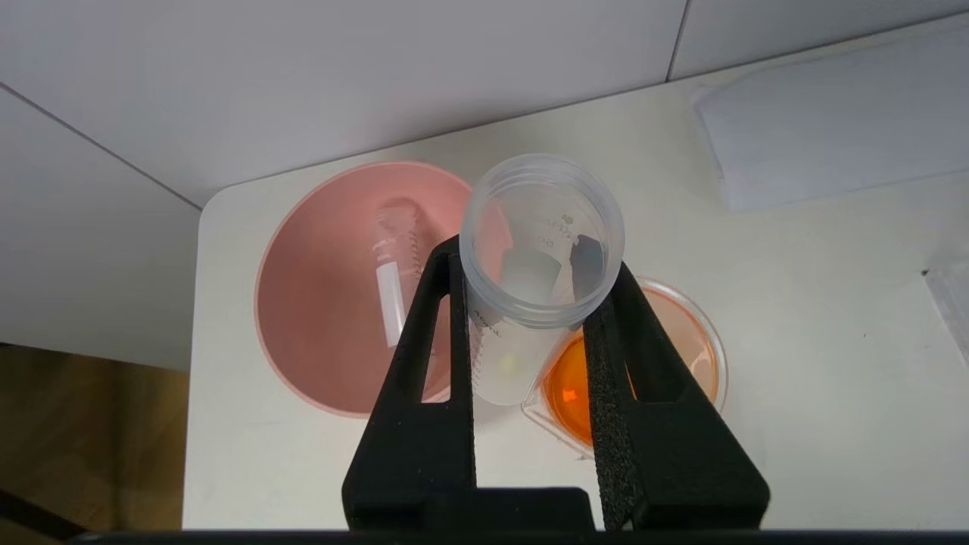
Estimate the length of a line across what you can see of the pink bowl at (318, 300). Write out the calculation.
Physical size ≈ 14.4 cm
Opposite edges: (290, 387), (400, 162)
Apparent size = √((400 − 290)² + (387 − 162)²) = 250 px
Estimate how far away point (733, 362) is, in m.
0.298
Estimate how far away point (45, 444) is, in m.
1.271
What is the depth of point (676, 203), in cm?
33.7
